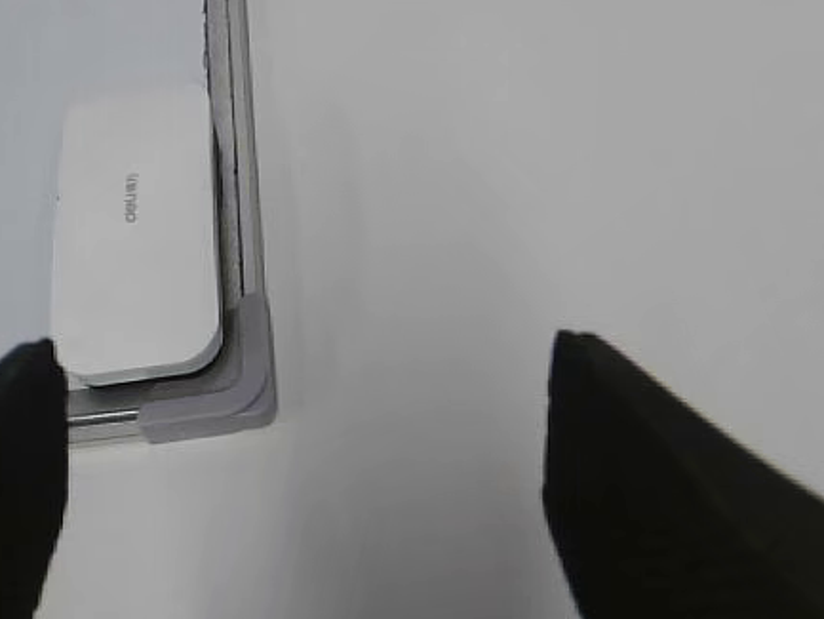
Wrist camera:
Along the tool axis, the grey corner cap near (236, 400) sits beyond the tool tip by 18 centimeters.
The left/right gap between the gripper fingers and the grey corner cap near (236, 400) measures 2 centimeters to the left.
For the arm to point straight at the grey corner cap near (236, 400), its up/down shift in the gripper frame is 13 centimeters down.
